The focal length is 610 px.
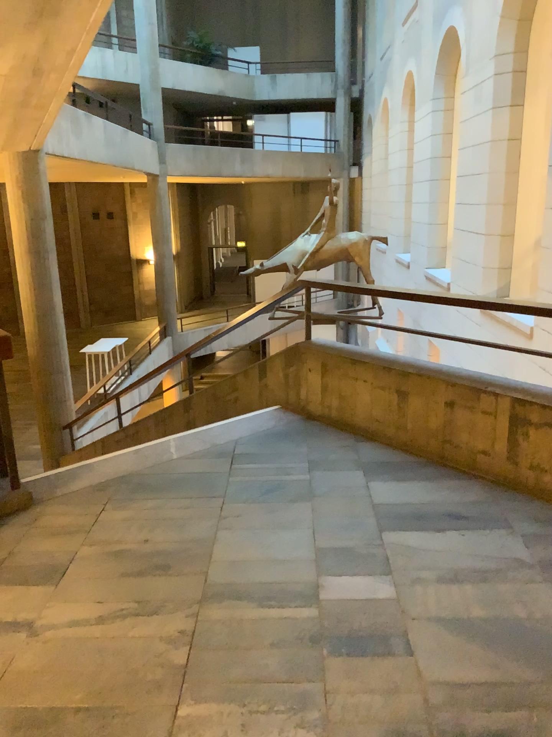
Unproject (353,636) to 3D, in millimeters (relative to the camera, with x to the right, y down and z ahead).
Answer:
(275, 961, 2131)

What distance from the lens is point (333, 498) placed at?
3.12 metres

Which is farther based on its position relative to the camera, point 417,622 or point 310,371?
point 310,371

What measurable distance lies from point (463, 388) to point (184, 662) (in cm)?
203

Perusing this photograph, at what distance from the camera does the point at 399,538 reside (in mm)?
2730

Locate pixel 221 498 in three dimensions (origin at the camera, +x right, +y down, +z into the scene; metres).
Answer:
(-0.28, 0.71, 3.15)

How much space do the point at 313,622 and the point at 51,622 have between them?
0.96 meters

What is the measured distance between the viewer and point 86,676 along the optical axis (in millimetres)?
1989

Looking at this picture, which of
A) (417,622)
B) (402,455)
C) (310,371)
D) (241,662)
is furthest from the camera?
(310,371)

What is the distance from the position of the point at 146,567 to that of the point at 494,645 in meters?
1.38

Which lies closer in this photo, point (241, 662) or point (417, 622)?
point (241, 662)

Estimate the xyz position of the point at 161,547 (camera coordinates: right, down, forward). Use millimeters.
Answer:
(-506, 828, 2715)

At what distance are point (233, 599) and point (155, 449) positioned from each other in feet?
5.26

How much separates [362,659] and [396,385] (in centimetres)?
194

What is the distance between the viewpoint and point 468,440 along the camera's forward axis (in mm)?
3342

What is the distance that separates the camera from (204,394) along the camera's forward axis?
493cm

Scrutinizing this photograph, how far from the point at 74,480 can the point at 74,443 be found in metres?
0.60

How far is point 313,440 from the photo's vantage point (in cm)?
388

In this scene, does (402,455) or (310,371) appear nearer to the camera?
(402,455)

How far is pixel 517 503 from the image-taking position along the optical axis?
298cm

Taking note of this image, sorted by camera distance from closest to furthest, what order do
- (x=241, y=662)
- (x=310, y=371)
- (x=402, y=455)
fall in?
(x=241, y=662) → (x=402, y=455) → (x=310, y=371)

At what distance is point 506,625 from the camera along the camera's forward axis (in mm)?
2152

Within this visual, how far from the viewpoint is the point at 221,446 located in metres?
3.82
